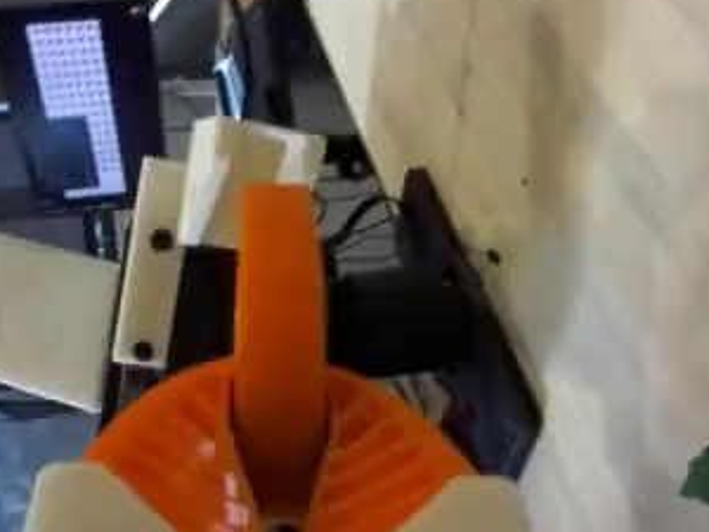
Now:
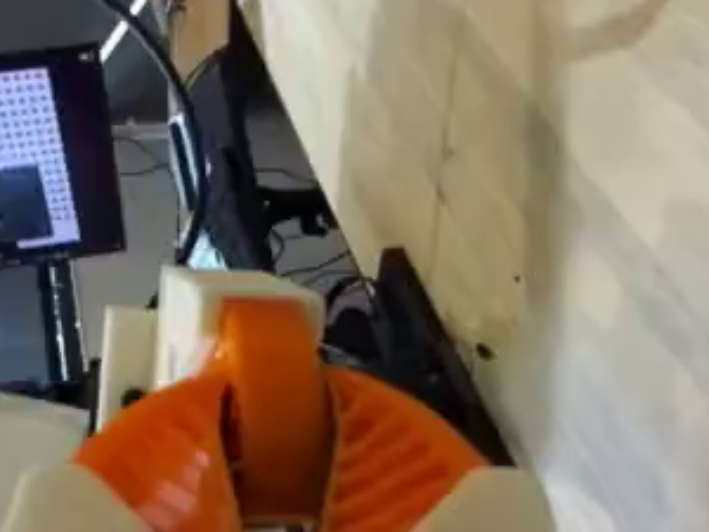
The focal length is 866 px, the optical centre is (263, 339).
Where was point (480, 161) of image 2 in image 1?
[496, 74]
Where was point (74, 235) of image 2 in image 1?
[119, 187]
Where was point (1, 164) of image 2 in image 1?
[51, 113]
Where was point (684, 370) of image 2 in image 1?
[659, 245]
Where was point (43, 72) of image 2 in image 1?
[95, 24]
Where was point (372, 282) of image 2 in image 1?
[396, 202]
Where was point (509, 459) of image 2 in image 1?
[511, 355]
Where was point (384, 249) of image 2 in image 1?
[408, 170]
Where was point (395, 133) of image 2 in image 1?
[423, 56]
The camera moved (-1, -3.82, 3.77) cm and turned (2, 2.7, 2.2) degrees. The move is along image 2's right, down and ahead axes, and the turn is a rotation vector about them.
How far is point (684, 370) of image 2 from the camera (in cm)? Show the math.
In image 1: (659, 245)
Lens distortion: small
Corrected for the turn = (659, 245) rotated by (-2, -2.7, -2.2) degrees = (606, 263)
Shift in y = 263 - 370 = -107 px
Pixels from centre = 263 - 339 = -76 px
Depth = (focal length · move down - pixels from centre · move ahead) / shift = (866 · (-3.82) - (-76) · 3.77) / (-107) = (-3308.12 - (-286.52)) / (-107) = -3021.6 / (-107) = 28.2 cm
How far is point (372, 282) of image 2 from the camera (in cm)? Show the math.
In image 1: (396, 202)
Lens distortion: small
Corrected for the turn = (396, 202) rotated by (-2, -2.7, -2.2) degrees = (349, 229)
Shift in y = 229 - 282 = -53 px
Pixels from centre = 229 - 339 = -110 px
Depth = (focal length · move down - pixels from centre · move ahead) / shift = (866 · (-3.82) - (-110) · 3.77) / (-53) = (-3308.12 - (-414.7)) / (-53) = -2893.42 / (-53) = 54.6 cm
